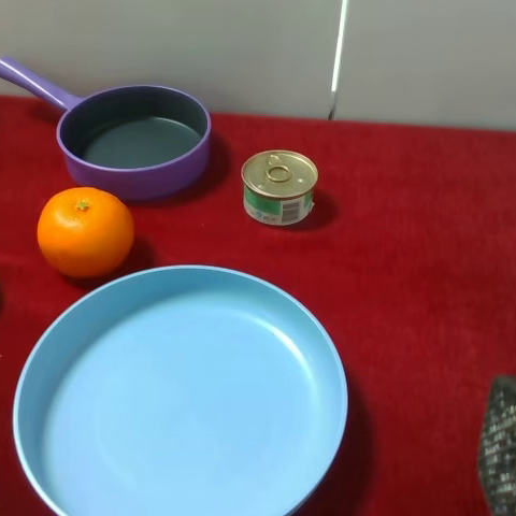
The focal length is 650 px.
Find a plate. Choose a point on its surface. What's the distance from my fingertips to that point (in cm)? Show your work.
Where the fingertips would meet: pixel (236, 428), depth ≈ 12.0 cm
Plate: pixel (194, 399), depth ≈ 40.8 cm
Ahead = object depth - fingertip depth = 40.8 - 12.0 = 28.8 cm
Right of the fingertips ≈ -1.6 cm
Down from the fingertips ≈ 5.6 cm
Distance = √(ahead² + right² + down²) = √(28.8² + (-1.6)² + 5.6²) = 29.4 cm
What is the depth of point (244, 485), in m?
0.368
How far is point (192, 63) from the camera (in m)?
0.636
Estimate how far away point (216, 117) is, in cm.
65.2
